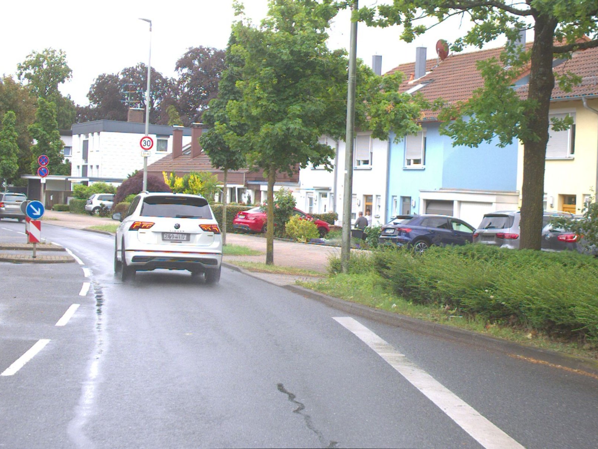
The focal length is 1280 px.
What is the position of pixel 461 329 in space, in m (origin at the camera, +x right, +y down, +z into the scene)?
(1.79, 1.15, 14.12)

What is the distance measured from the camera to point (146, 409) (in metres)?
9.32

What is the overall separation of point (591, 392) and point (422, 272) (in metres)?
6.17

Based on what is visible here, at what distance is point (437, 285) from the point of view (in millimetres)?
16104

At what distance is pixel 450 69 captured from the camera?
57.9 metres

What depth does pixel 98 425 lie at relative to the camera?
8.69 meters

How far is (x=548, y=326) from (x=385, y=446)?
17.7 feet

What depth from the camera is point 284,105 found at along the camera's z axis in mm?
30297

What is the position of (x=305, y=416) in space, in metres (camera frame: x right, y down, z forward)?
(0.05, 1.35, 9.08)

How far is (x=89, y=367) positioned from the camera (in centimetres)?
1150

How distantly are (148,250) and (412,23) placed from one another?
19.6ft

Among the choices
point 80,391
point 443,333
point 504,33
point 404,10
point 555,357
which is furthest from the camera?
point 404,10

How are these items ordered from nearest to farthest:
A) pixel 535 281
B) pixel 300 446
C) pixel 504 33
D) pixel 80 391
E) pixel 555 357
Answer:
pixel 300 446 → pixel 80 391 → pixel 555 357 → pixel 535 281 → pixel 504 33

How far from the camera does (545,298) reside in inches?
512

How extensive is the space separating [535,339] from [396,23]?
32.5 ft

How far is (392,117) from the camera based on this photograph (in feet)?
99.6

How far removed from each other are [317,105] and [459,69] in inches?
1091

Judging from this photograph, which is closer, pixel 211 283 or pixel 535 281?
pixel 535 281

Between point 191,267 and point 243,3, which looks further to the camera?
point 243,3

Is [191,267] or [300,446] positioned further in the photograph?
[191,267]

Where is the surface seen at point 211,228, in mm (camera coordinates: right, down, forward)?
(-1542, 66, 22543)

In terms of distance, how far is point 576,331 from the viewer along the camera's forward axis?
506 inches

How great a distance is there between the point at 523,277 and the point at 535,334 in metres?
0.76
